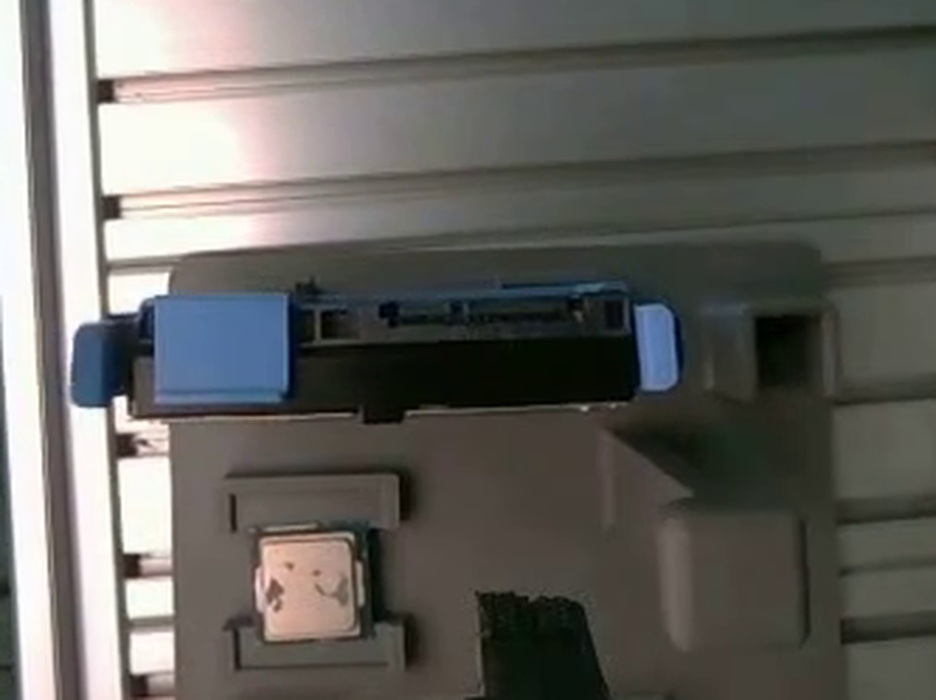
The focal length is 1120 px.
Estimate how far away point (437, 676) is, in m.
0.358
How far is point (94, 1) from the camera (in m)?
0.379
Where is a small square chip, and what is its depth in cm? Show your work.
Location: (307, 572)
Edge pixels: (257, 587), (364, 587)
Size in the image = 364 − 257 = 107 px
Physical size ≈ 3.3 cm
Depth = focal length × physical size / size in the image = 1120 × 3.3 / 107 = 34.5 cm
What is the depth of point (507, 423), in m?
0.365
